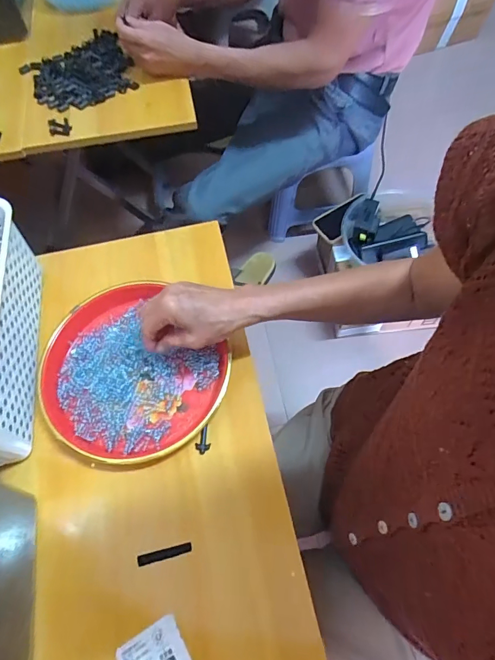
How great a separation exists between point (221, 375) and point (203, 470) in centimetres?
10.8

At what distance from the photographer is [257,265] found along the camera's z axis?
3.720 ft

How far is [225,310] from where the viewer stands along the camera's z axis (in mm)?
402

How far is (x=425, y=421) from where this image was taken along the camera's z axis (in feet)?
0.954

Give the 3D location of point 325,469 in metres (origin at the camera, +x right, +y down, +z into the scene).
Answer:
(0.102, 0.182, 0.518)

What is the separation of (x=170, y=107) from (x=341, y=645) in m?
0.823

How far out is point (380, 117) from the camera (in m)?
0.886

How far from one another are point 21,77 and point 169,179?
668 millimetres

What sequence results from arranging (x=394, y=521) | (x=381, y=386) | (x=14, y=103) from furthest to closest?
1. (x=14, y=103)
2. (x=381, y=386)
3. (x=394, y=521)

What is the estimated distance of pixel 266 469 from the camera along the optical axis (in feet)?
1.430

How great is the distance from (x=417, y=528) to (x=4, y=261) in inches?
19.39

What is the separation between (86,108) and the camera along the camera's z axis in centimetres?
71.5

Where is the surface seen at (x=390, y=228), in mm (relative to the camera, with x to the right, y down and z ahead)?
(330, -235, 918)

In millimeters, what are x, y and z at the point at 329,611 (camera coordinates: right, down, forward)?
(94, 325, 459)

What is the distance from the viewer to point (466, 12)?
150.7 cm

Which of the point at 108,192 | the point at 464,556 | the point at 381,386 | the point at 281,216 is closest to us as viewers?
the point at 464,556

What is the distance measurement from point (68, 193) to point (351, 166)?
731 mm

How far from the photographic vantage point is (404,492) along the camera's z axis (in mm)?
335

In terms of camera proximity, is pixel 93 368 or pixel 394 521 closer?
pixel 394 521

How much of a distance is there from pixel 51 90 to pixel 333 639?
3.128 feet

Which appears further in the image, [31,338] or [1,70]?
[1,70]

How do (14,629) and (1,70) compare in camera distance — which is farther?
(1,70)

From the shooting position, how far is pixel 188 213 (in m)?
0.857
